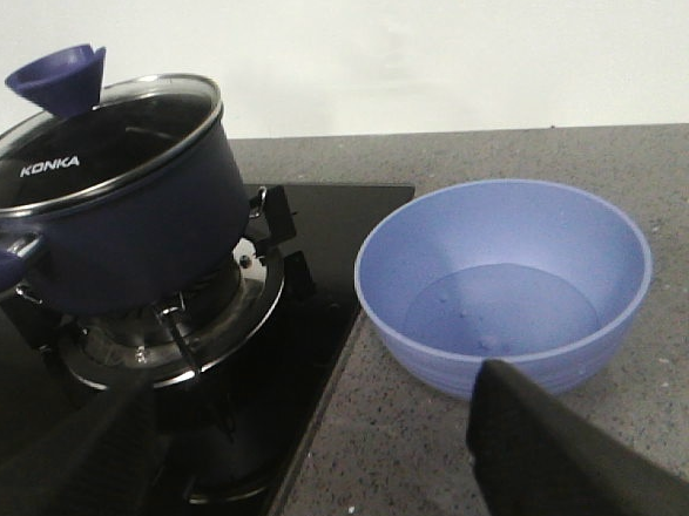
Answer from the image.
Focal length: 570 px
Assuming the axes x right, y down, z forward, what is the location of the blue lid knob in centimetres relative to the camera?
=> [-14.8, -9.8, 33.5]
